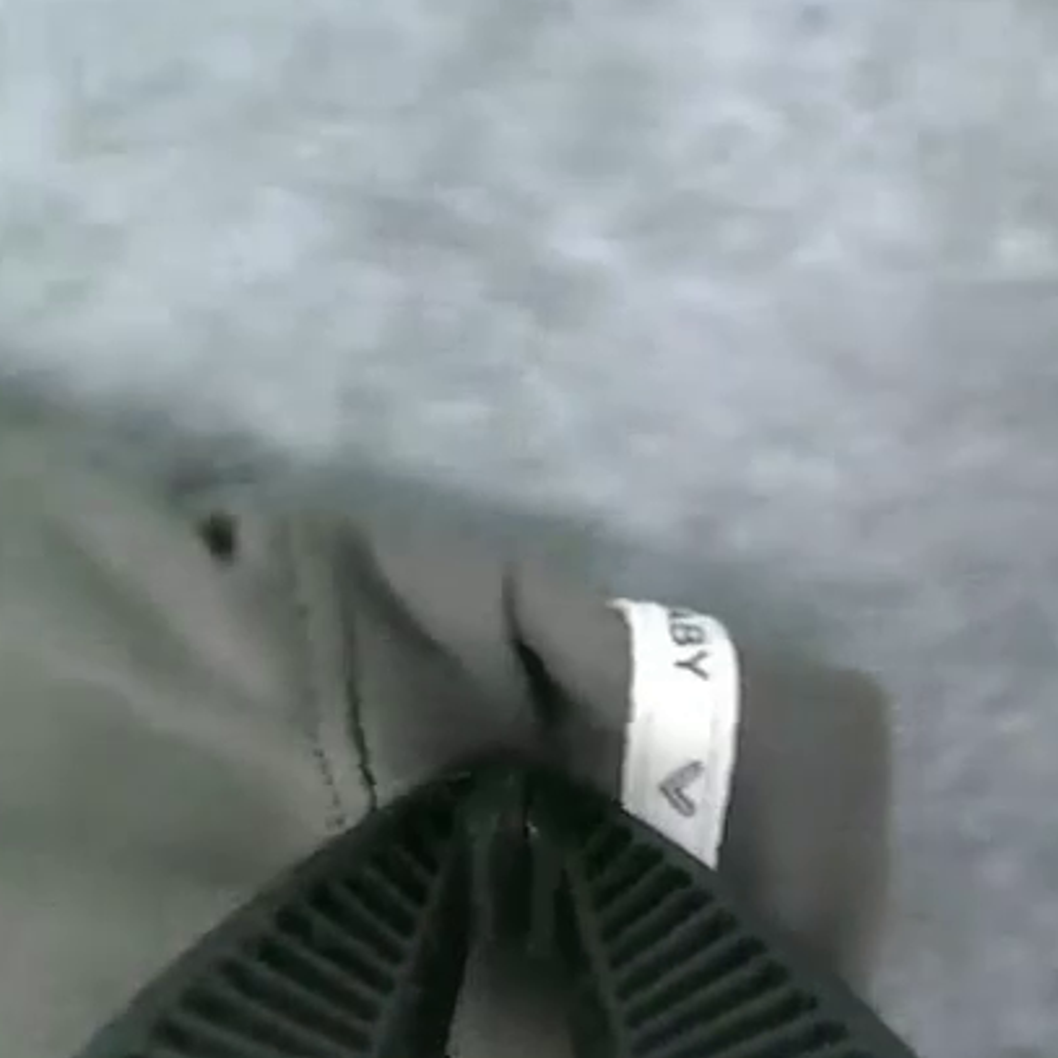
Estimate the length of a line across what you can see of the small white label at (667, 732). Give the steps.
Physical size ≈ 1.1 cm
Opposite edges: (626, 734), (737, 731)
Size in pixels = √((737 − 626)² + (734 − 731)²) = 111 px
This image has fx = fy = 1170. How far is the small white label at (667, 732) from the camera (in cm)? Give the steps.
Depth = focal length × physical size ÷ size in pixels = 1170 × 1.1 ÷ 111 = 11.6 cm
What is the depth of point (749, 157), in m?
0.12
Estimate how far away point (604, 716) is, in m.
0.12
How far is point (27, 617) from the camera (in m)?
0.11
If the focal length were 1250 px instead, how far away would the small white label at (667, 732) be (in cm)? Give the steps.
Depth = focal length × physical size ÷ size in pixels = 1250 × 1.1 ÷ 111 = 12.4 cm
